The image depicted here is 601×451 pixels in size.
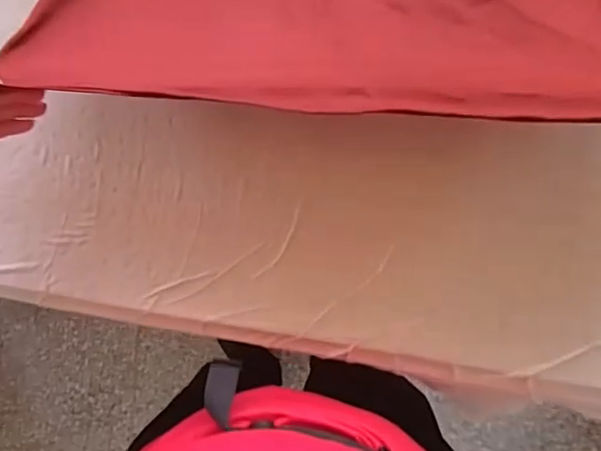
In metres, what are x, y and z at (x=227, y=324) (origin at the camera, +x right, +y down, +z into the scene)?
(-0.074, 0.094, 0.548)

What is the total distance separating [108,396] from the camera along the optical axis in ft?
4.767

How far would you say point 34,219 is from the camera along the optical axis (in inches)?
21.16

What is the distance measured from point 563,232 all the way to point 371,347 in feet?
0.658

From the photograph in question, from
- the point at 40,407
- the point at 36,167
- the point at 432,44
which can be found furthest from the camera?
the point at 40,407

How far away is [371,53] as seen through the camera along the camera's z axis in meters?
0.461

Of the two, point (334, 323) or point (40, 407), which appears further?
point (40, 407)

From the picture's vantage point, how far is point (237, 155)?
53.8 centimetres

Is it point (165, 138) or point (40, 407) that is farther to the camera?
point (40, 407)

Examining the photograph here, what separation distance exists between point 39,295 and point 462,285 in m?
0.411

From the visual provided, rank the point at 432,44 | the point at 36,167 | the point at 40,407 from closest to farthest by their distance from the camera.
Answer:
the point at 432,44 < the point at 36,167 < the point at 40,407

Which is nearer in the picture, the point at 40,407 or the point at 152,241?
the point at 152,241

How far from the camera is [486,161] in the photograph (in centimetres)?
55.7

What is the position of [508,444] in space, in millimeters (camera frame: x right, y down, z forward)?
(466, 507, 1487)

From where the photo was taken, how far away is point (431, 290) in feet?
1.852

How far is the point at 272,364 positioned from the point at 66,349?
0.547m

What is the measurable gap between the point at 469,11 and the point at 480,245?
0.211 m

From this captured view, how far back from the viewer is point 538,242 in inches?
22.56

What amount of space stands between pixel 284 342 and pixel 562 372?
0.795ft

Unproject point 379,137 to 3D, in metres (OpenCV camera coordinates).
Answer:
(0.066, -0.081, 0.532)

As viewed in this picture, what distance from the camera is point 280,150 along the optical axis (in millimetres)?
536

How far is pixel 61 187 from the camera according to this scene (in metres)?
0.538

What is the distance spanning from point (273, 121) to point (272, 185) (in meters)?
0.061
